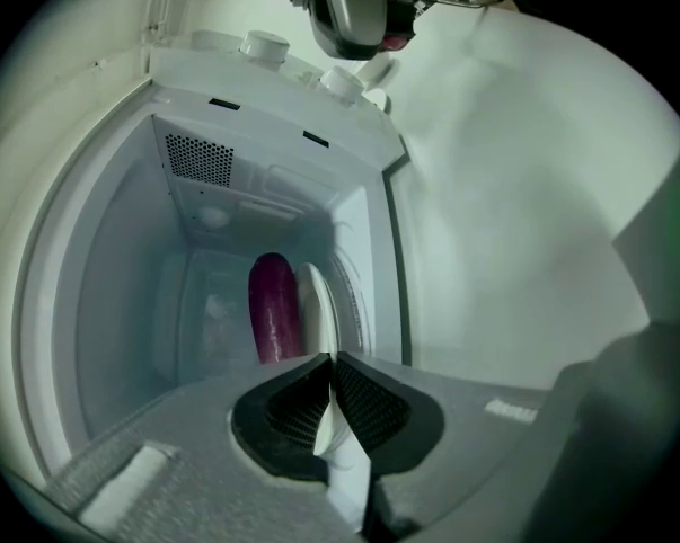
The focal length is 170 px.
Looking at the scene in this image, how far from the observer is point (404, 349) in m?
0.14

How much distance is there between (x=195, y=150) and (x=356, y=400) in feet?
0.67

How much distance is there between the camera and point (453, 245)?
121 millimetres

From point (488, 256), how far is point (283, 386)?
148 mm

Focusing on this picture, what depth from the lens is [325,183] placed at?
0.15m

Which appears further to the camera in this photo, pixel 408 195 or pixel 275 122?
pixel 408 195

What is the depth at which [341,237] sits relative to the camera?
0.16 meters

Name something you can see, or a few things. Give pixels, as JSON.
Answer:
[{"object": "plate", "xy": [317, 312]}, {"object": "eggplant", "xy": [273, 305]}]

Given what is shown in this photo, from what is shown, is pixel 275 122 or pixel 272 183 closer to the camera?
pixel 275 122

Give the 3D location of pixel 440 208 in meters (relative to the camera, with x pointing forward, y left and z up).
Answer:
(0.131, -0.087, 0.054)

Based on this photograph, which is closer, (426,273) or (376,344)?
(376,344)

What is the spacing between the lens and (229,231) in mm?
199

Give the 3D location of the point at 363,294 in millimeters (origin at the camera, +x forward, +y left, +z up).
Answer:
(130, -18, -18)

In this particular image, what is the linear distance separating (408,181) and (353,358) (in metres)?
0.17

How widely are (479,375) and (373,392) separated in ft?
0.28

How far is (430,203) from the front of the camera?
0.14m

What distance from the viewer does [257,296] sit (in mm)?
141

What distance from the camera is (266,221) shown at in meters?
0.19
